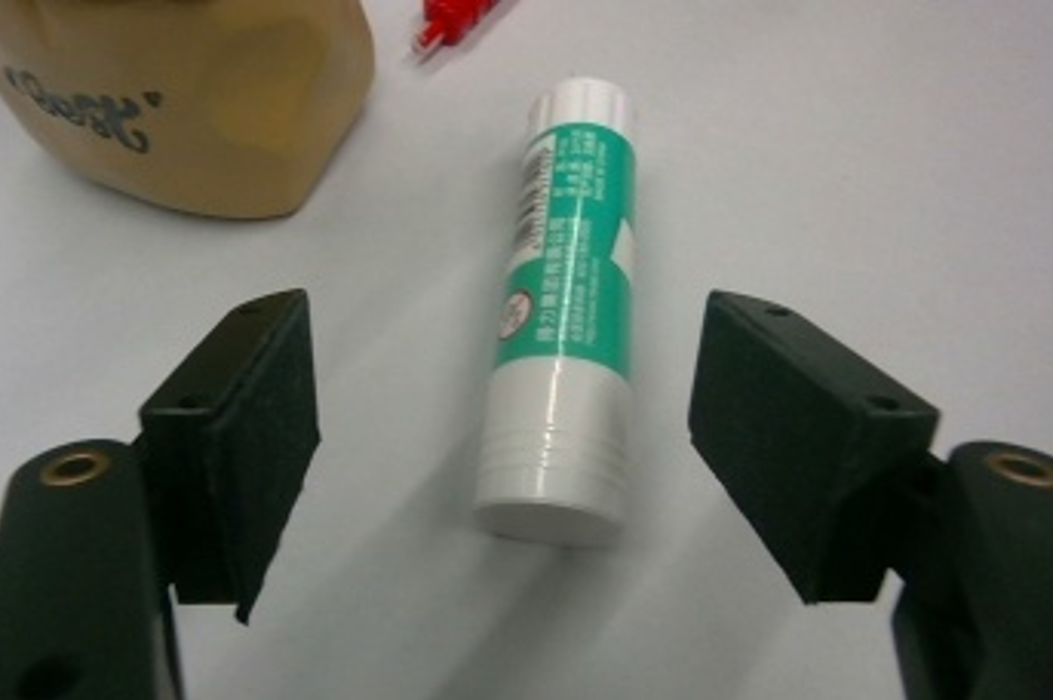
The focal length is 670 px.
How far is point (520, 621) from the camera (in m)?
0.12
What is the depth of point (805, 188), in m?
0.16
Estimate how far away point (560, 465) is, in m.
0.11
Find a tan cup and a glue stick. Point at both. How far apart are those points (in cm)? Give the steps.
Tan cup: pixel (191, 99), depth ≈ 12.2 cm
Glue stick: pixel (554, 455), depth ≈ 10.8 cm
Difference across the image ≈ 9.1 cm
Depth difference = 12.2 - 10.8 = 1.4 cm
Distance = √(difference across the image² + depth difference²) = √(9.1² + 1.4²) = 9.2 cm
